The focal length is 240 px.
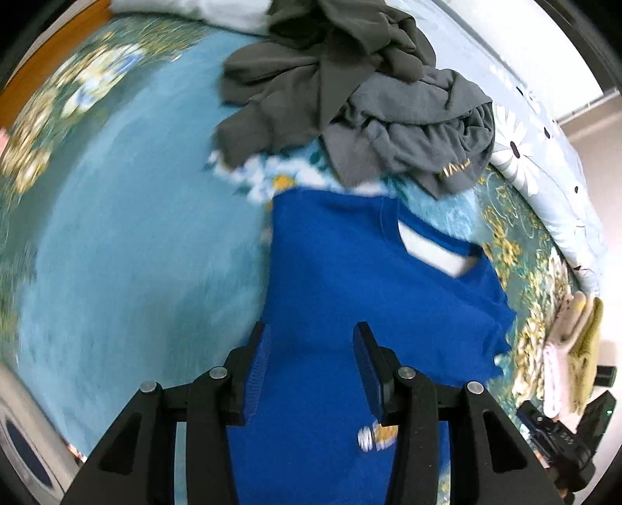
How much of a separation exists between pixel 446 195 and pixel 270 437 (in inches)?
14.30

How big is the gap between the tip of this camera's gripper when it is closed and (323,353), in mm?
98

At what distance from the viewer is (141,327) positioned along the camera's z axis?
0.200 m

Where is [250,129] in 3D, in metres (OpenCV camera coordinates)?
(-0.059, -0.139, 0.214)

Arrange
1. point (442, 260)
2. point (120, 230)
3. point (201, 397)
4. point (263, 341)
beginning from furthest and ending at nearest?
point (442, 260) → point (120, 230) → point (263, 341) → point (201, 397)

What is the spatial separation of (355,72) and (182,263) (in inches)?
11.31

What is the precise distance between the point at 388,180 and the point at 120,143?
34.9 cm

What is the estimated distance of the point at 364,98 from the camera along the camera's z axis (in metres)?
0.219

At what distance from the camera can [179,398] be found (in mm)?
65

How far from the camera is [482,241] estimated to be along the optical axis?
0.950ft

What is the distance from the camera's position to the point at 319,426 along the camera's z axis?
207mm

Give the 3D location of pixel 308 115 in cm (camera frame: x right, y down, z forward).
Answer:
(0.0, -16.3, 22.8)

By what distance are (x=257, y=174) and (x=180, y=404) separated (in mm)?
228

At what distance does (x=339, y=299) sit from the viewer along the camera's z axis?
0.221 m

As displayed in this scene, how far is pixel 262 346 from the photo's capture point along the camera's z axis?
0.098 meters

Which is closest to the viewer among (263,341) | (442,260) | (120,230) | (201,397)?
(201,397)

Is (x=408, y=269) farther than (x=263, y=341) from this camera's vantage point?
Yes

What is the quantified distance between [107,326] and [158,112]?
272 mm

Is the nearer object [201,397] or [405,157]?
[201,397]

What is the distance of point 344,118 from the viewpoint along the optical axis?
249 millimetres

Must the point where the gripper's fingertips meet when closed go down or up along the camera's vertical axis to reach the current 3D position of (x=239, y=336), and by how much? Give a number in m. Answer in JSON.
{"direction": "down", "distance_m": 0.036}

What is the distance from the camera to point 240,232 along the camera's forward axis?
231 mm

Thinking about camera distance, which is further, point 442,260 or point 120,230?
point 442,260

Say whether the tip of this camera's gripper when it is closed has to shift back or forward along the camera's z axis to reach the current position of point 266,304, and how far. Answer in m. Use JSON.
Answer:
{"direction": "forward", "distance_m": 0.087}

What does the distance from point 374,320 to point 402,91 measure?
0.880 feet

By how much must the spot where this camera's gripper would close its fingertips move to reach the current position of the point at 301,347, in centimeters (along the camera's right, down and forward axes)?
(-0.6, 4.2, 8.0)

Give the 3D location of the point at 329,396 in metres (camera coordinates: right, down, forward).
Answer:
(0.021, 0.132, 0.212)
